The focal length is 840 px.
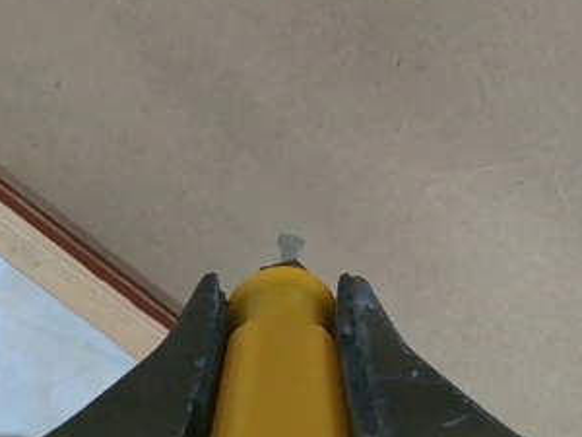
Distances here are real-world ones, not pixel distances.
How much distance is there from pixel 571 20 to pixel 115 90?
0.131 metres

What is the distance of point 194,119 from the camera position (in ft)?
0.807

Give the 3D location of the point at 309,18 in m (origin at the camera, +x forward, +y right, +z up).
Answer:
(0.236, 0.005, 0.057)

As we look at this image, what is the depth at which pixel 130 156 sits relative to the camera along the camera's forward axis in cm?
25.1

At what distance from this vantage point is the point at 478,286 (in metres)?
0.244

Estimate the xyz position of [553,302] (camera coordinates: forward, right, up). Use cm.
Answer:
(24.2, 7.6, -2.4)

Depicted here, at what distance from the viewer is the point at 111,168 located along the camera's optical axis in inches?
9.94

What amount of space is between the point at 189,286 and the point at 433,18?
107mm

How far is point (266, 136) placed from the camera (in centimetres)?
24.4

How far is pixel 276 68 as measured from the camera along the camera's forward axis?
0.786 ft

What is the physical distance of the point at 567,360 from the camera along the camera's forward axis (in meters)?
0.245

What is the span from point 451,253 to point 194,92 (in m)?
0.088

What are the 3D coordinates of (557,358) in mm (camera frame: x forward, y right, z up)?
(246, 78, -40)

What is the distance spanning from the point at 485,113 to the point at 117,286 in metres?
0.122

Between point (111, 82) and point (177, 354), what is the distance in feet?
0.515

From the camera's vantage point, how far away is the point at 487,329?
0.809 ft

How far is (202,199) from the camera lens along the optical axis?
0.250 meters
